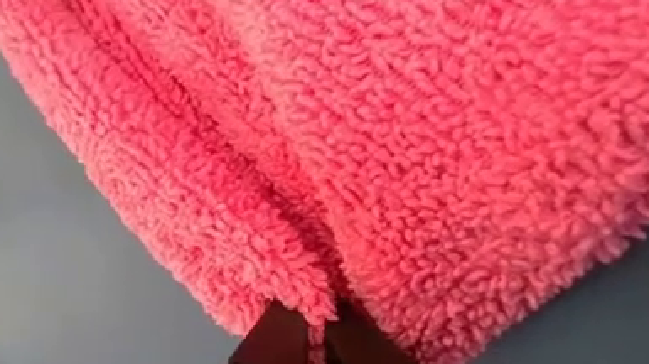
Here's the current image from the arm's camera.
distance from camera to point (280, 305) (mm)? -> 97
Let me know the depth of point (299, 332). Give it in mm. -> 84
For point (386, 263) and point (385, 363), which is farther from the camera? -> point (386, 263)
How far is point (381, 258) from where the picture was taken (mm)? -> 104
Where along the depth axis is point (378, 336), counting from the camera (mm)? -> 84
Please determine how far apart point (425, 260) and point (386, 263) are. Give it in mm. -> 7
